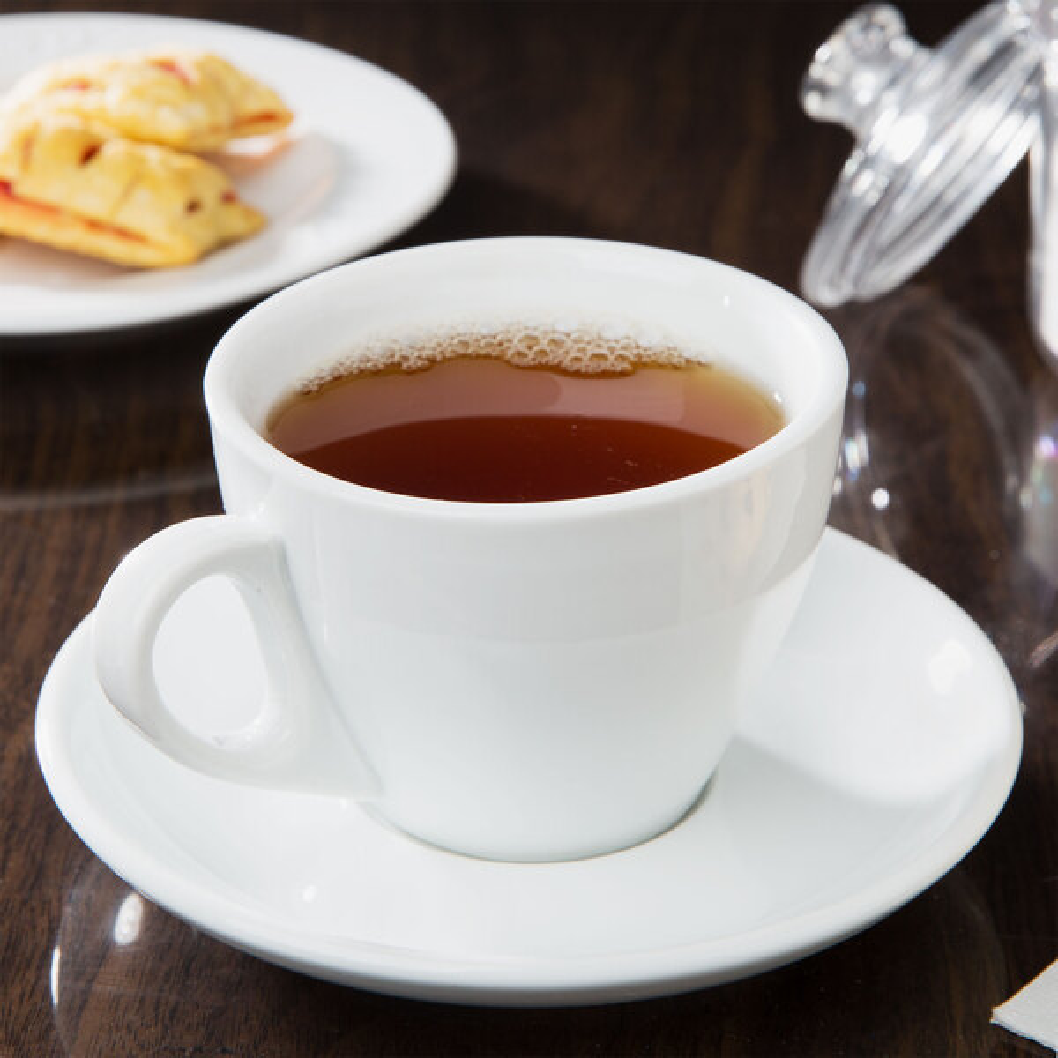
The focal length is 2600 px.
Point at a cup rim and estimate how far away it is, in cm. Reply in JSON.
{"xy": [547, 506], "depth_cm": 33.8}
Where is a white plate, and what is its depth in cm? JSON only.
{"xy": [595, 926], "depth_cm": 35.9}
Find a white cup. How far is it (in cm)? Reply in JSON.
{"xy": [496, 593], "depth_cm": 34.4}
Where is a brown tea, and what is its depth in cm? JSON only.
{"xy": [522, 418], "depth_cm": 39.8}
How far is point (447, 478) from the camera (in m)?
0.379
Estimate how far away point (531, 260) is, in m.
0.403
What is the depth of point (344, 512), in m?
0.343
